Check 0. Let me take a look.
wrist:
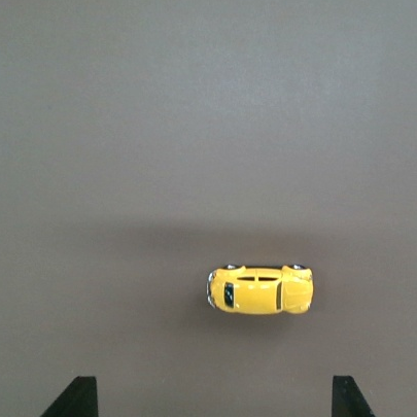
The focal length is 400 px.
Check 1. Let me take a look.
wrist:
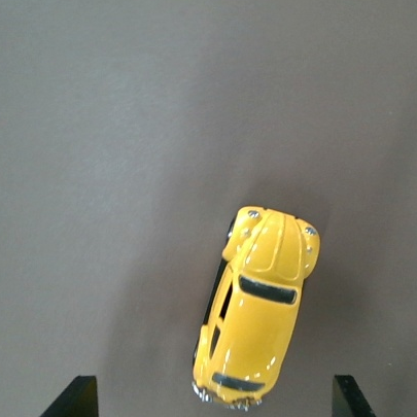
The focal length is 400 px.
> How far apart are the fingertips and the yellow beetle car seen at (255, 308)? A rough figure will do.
~4 centimetres.
